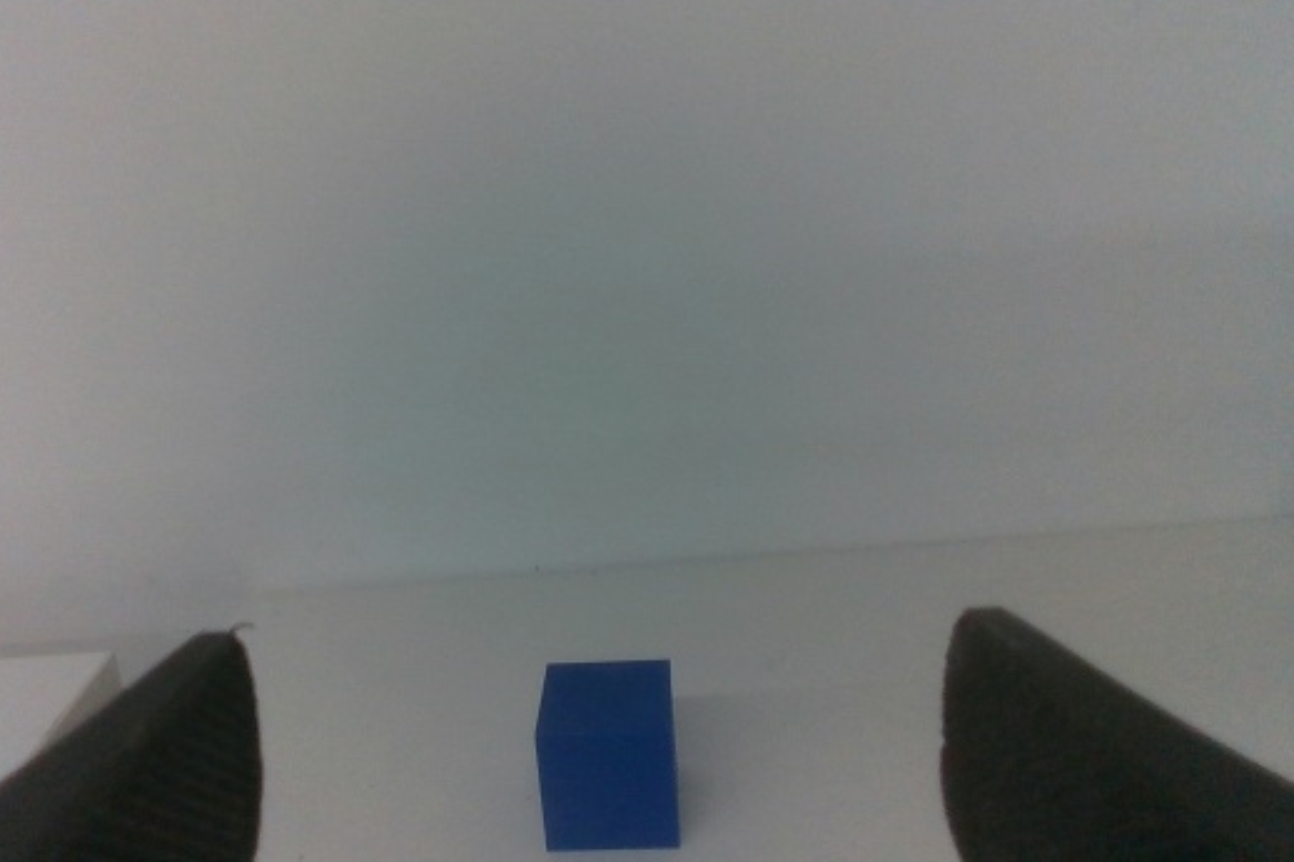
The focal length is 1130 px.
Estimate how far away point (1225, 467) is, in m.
0.642
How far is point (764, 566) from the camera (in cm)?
64.8
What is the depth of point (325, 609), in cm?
64.6
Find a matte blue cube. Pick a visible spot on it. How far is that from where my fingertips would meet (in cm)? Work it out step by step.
Where the fingertips would meet: pixel (600, 708), depth ≈ 11.9 cm
Matte blue cube: pixel (607, 756), depth ≈ 41.3 cm
Forward = object depth − fingertip depth = 41.3 − 11.9 = 29.4 cm
Right of the fingertips ≈ 1.2 cm
Down from the fingertips ≈ 9.4 cm
Total distance = √(forward² + right² + down²) = √(29.4² + 1.2² + 9.4²) = 30.9 cm
